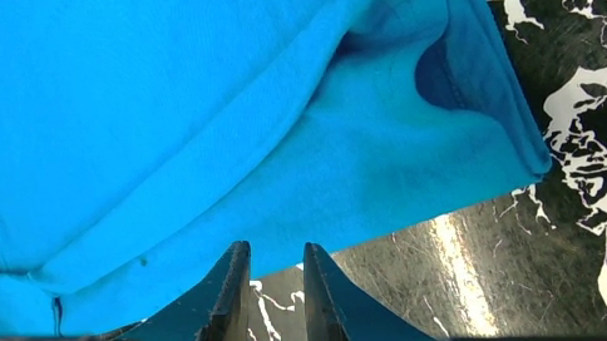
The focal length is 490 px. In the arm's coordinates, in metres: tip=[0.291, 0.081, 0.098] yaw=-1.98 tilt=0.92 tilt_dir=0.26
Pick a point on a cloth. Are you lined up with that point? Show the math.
Cloth: at (159, 75)
Going straight down, the gripper lands at: (390, 208)
Offset right in the image ≈ -0.153 m
Offset up in the image ≈ 0.059 m
Image right, in the arm's axes = (cos(yaw), sin(yaw)) = (cos(-1.98), sin(-1.98)) = (-0.398, -0.917)
Image up, in the arm's axes = (-sin(yaw), cos(yaw)) = (0.917, -0.398)
Move = offset right × image right + offset up × image up = -0.153 × (-0.398, -0.917) + 0.059 × (0.917, -0.398) = (0.115, 0.117) m
Target = tip + move = (0.291, 0.081) + (0.115, 0.117) = (0.406, 0.198) m
Distance to move = √(0.115² + 0.117²) = 0.164 m
Lined up (within 0.02 m)? 0.164 ≥ 0.02, so no
